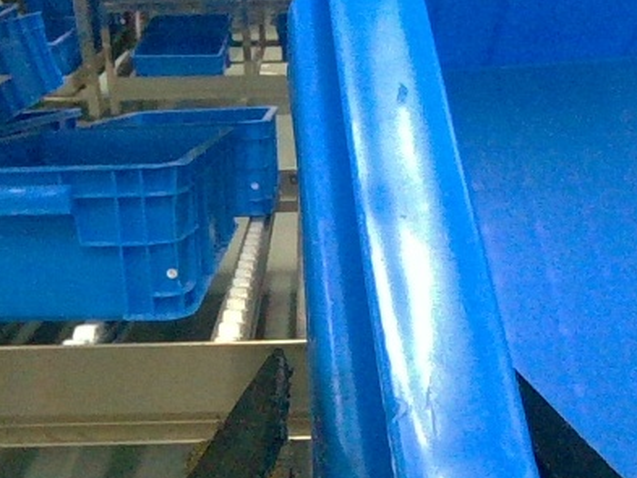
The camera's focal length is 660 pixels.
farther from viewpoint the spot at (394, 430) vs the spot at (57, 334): the spot at (57, 334)
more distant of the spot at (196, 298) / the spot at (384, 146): the spot at (196, 298)
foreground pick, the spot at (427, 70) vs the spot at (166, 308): the spot at (427, 70)
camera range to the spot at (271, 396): 8.6 cm
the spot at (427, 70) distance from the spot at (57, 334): 65.8 cm
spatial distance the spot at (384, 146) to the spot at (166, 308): 59.3 cm
